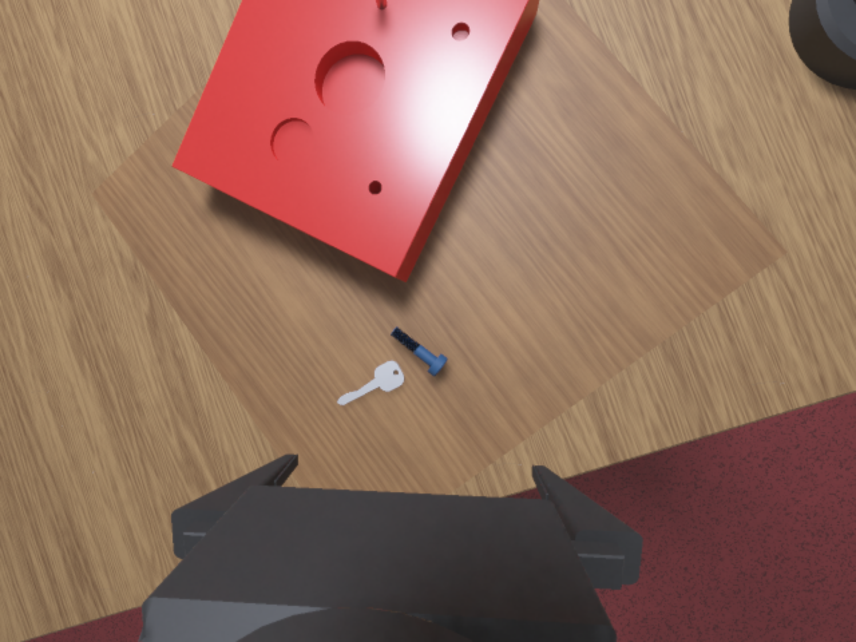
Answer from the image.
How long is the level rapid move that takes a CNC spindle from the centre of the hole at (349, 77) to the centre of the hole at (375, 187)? 0.07 m
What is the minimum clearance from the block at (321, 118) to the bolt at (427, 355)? 0.03 m
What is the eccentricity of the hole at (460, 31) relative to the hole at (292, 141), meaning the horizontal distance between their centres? 0.12 m
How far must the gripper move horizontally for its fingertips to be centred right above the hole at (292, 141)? 0.19 m
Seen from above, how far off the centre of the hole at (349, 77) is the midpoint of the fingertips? 0.21 m
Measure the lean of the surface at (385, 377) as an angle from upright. 89 degrees
